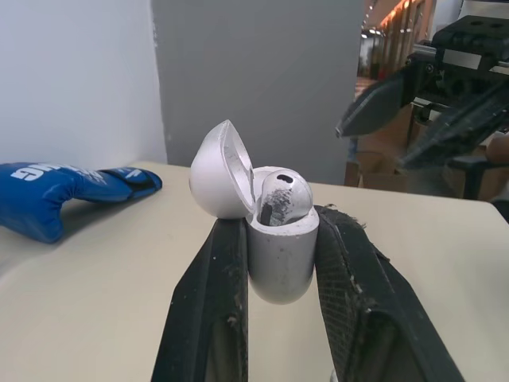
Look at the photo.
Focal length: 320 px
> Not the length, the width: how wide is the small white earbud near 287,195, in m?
0.014 m.
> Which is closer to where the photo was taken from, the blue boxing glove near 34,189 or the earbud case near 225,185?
The earbud case.
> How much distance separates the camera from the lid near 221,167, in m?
0.077 m.
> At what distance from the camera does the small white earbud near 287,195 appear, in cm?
8.4 cm.
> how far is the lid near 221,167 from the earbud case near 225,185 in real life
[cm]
0.4 cm.
